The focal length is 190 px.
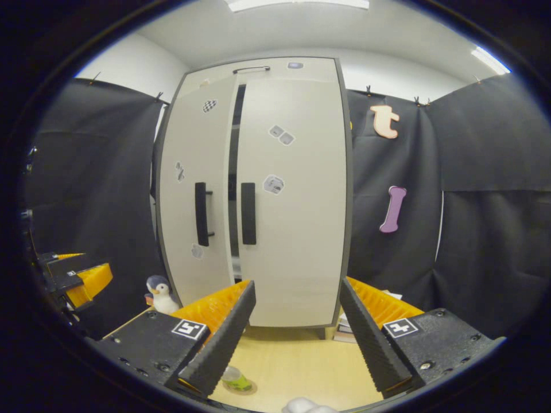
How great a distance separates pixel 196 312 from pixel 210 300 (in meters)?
0.019

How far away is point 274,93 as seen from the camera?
1.292 ft

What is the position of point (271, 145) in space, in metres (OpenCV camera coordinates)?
(-0.011, -0.161, 0.404)

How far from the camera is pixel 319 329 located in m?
0.528

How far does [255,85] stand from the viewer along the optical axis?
15.69 inches

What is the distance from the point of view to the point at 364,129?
89.2cm

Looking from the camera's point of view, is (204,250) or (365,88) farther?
(365,88)

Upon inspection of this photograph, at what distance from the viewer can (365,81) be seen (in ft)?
2.811

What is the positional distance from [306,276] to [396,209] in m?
0.777

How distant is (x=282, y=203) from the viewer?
41.3cm

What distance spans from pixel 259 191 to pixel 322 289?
0.326 m

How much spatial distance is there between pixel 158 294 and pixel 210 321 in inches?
26.91

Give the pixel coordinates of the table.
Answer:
(298, 367)

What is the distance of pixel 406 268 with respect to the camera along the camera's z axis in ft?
2.836

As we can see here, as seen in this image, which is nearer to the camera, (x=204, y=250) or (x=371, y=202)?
(x=204, y=250)

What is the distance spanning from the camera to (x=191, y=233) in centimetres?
41.0

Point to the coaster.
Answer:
[241, 389]

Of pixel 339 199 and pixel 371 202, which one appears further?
pixel 371 202

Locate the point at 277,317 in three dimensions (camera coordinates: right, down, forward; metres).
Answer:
(-0.002, 0.368, 0.446)
